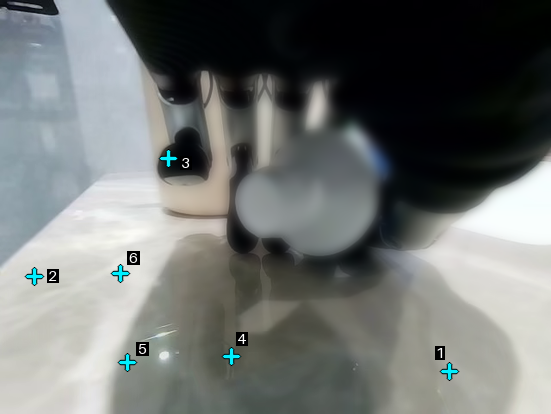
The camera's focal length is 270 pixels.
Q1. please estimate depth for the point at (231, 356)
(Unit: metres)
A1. Approximately 0.065 meters.

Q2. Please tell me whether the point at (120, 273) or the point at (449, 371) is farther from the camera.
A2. The point at (120, 273).

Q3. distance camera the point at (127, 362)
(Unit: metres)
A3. Approximately 0.063 meters.

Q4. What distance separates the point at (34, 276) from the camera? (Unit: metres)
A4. Approximately 0.120 meters.

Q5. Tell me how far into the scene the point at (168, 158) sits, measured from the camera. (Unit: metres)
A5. Approximately 0.098 meters.

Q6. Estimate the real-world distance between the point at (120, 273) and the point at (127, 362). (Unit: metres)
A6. Approximately 0.049 meters.

